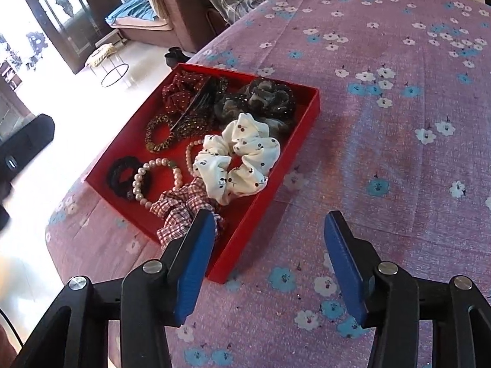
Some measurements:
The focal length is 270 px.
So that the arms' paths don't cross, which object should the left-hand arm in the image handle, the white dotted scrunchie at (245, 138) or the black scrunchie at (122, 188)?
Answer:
the black scrunchie
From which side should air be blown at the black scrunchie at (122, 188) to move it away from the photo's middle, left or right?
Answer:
right
